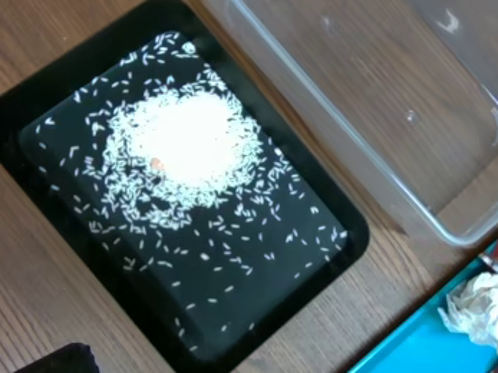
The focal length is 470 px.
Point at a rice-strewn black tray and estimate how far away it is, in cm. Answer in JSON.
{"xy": [3, 125], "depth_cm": 35.9}
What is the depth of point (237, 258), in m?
0.40
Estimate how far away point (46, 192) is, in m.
0.38
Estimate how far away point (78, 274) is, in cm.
37.7
